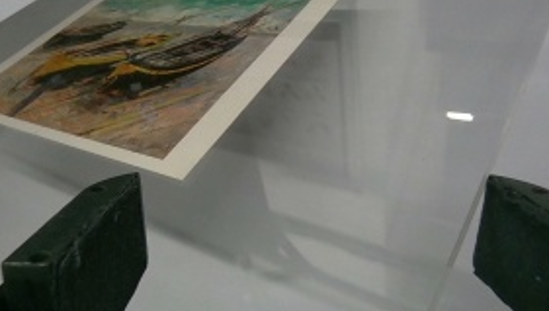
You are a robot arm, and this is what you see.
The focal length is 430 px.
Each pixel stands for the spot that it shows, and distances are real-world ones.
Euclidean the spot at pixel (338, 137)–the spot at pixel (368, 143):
1.3 centimeters.
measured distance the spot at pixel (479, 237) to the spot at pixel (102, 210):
8.4 centimeters.
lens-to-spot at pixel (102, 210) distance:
7.7 centimeters.
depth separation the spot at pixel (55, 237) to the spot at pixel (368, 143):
9.5 centimeters.
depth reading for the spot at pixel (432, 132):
15.5 centimeters.
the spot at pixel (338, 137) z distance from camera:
17.0 centimeters.
